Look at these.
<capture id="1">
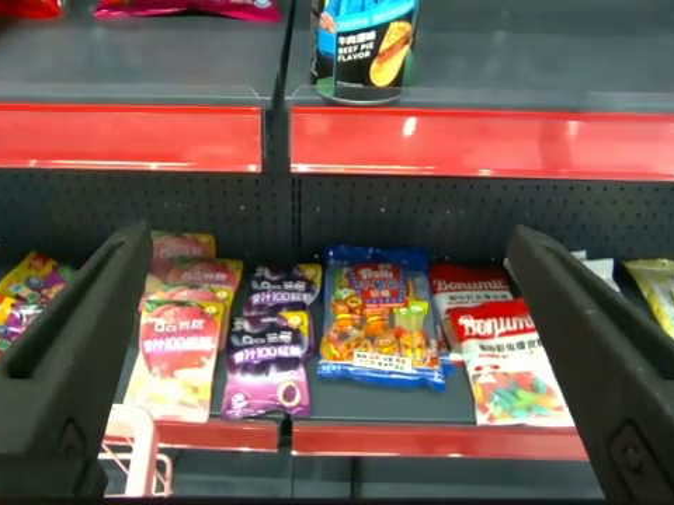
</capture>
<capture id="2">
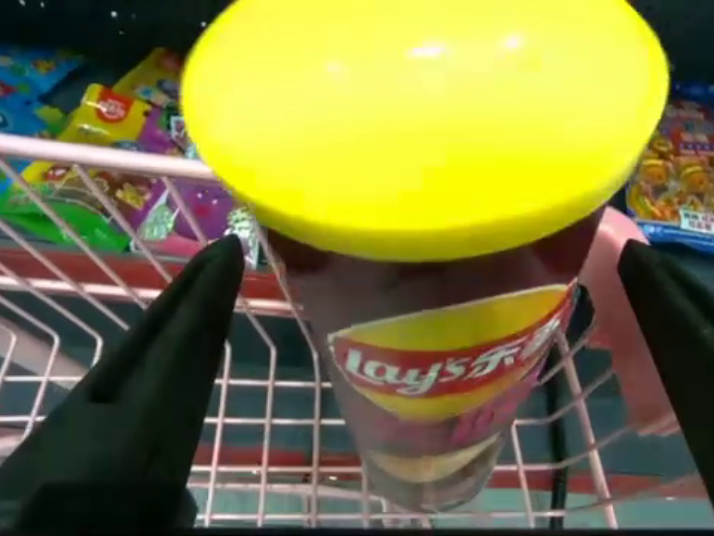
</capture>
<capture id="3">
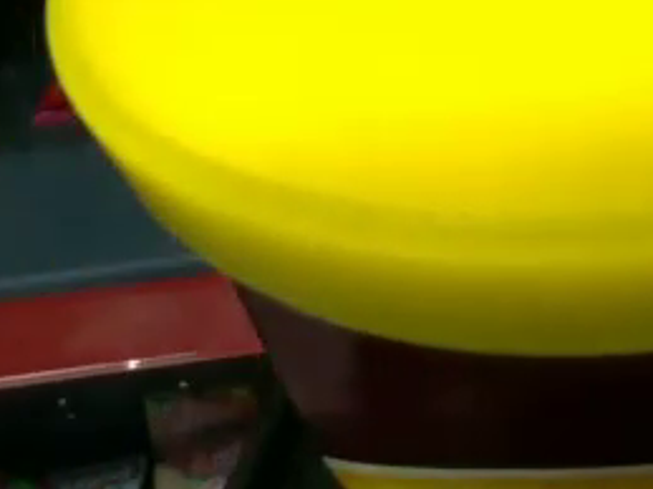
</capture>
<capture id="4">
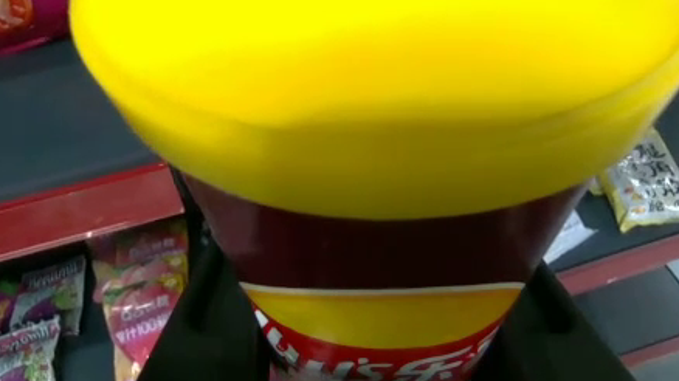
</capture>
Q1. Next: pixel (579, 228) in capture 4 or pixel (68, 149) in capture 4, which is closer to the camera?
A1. That would be pixel (68, 149) in capture 4.

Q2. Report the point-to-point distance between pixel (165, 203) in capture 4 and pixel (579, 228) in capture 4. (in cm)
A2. About 63.2cm apart.

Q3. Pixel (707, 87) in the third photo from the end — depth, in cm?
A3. Approximately 51.0cm.

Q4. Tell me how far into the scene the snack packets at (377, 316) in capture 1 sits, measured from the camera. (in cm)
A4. Close to 64.3cm.

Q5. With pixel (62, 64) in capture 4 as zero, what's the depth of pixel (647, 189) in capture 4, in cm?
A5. About 36.4cm.

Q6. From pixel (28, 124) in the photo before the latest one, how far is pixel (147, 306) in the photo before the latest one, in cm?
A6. Roughly 21.9cm.

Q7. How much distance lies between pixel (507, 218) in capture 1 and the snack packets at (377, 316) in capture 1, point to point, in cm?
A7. The distance is about 26.4cm.

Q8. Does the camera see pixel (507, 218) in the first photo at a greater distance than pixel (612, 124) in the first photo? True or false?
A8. True.

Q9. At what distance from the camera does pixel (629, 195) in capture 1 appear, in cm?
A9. 71.3cm.

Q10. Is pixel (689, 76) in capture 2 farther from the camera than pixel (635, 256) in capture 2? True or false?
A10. True.

